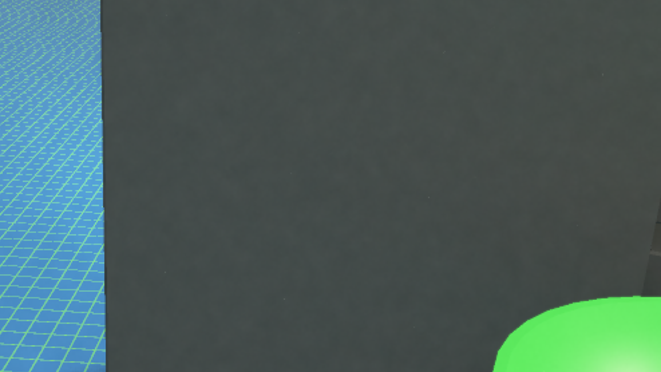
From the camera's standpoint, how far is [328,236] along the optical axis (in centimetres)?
36.9

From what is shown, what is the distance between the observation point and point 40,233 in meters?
1.107

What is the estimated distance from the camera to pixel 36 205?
1.184m

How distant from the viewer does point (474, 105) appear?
0.335m

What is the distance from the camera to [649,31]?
309 millimetres

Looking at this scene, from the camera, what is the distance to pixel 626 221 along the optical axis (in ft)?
1.081

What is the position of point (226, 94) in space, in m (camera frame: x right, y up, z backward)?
(-0.039, 0.034, -0.365)

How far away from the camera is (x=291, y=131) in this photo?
0.361 meters

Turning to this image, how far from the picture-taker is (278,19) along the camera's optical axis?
0.349 meters

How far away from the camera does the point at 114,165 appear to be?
392mm
